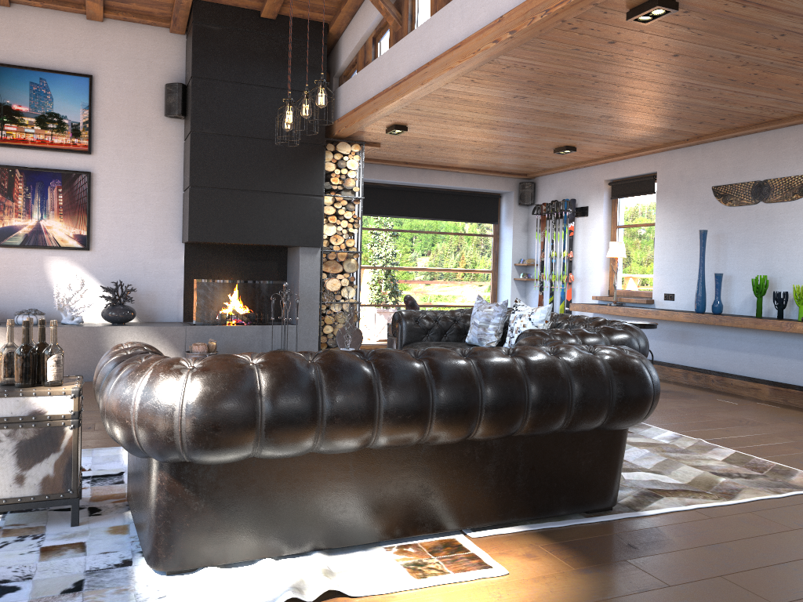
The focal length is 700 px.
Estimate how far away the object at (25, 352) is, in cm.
300.2
